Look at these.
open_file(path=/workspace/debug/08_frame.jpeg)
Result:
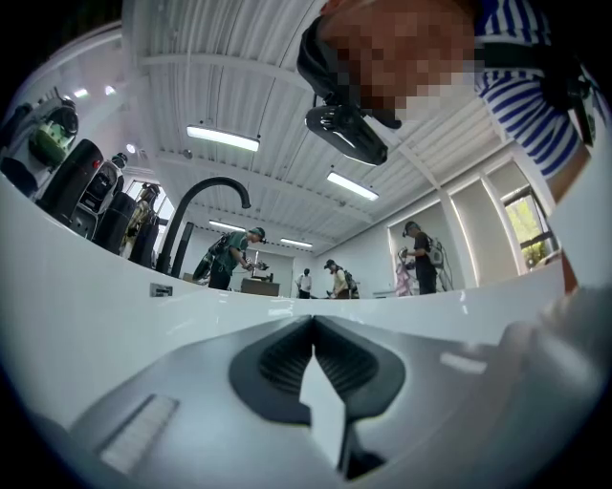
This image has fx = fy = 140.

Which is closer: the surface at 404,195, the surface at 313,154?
the surface at 313,154

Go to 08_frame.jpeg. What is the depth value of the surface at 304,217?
about 433 centimetres

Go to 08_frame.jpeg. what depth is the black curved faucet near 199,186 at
about 33 centimetres

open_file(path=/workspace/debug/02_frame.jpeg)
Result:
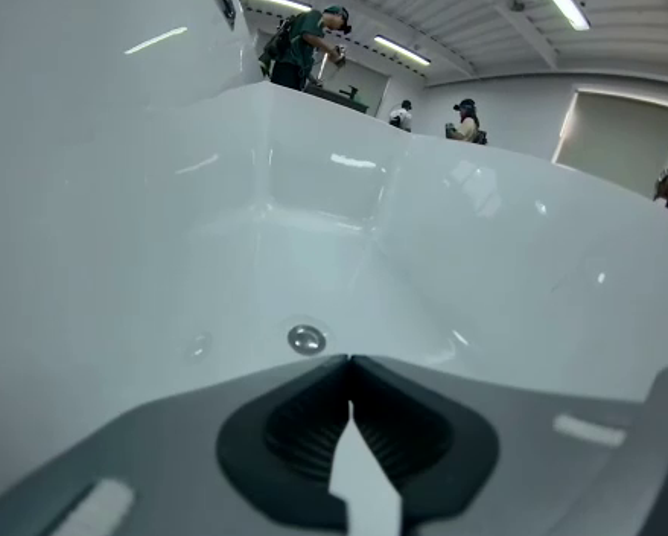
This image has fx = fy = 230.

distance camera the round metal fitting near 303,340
about 39 centimetres

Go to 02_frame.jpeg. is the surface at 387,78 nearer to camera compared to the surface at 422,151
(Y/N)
N

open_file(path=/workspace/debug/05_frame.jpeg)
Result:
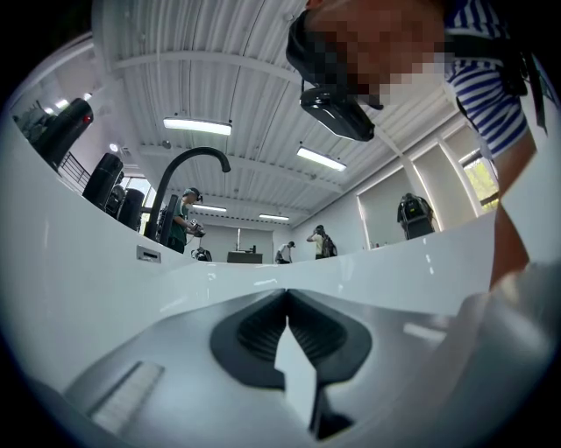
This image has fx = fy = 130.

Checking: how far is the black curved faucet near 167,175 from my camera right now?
about 29 centimetres

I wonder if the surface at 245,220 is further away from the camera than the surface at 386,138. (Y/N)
Y

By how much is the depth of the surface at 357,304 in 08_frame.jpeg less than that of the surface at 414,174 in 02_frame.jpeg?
19 centimetres

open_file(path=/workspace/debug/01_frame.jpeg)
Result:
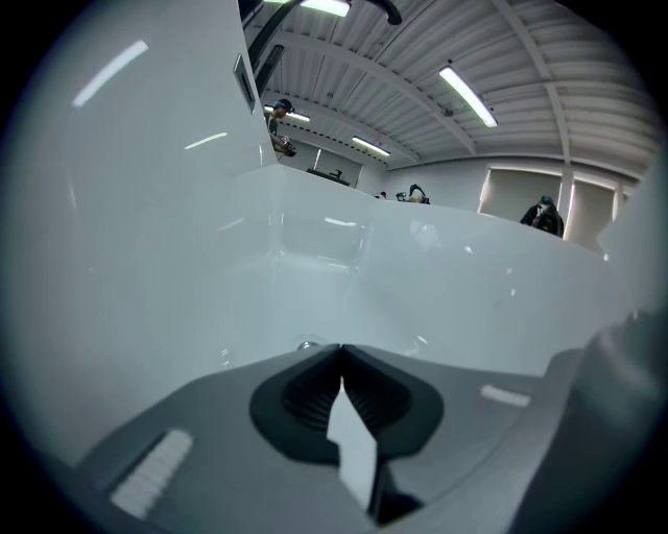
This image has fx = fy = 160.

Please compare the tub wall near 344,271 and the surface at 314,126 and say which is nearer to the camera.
the tub wall near 344,271

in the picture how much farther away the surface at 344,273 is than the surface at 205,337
about 54 centimetres

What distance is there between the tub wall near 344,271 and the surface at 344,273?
about 3 centimetres

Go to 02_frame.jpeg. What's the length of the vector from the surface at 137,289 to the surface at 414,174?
about 85 centimetres

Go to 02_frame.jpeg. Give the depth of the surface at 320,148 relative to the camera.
about 78 centimetres

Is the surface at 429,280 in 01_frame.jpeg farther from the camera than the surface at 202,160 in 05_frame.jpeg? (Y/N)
N

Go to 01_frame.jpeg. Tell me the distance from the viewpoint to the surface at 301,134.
about 433 centimetres

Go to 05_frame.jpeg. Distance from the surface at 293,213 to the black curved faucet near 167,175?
about 514 centimetres

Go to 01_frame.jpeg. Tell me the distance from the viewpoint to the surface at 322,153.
about 469 centimetres

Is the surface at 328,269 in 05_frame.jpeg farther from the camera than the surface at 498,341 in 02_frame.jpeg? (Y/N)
Y

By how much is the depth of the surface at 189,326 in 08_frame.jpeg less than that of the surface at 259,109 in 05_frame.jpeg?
142 centimetres

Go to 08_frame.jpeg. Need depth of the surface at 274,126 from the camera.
about 188 centimetres

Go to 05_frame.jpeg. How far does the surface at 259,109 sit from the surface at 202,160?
about 161 centimetres

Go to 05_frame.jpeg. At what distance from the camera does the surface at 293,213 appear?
about 537 centimetres

